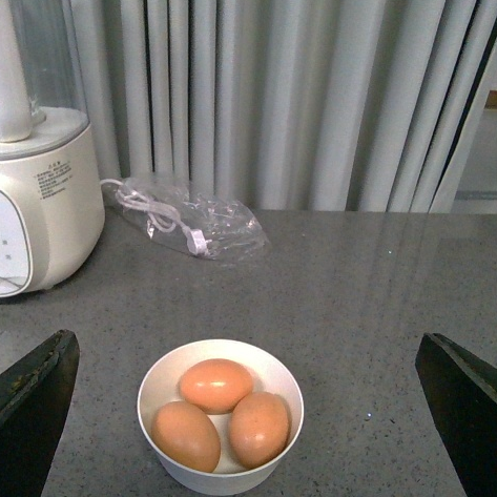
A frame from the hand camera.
> Based on the wrist camera, what up or down move of the end effector aligns it with the white bowl at pixel column 230, row 478 (mm)? Digits only. Count up as positive.
-179
> Checking: how far is the white bowl at pixel column 230, row 478 from my camera right now (mm)? Digits only.
255
